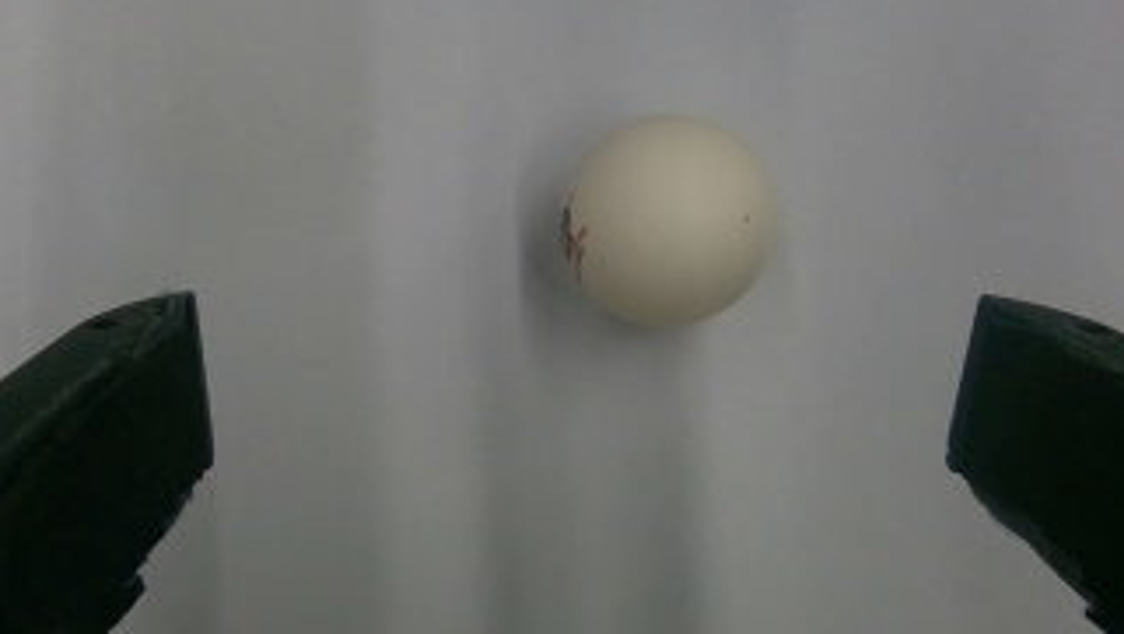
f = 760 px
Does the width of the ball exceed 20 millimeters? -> Yes
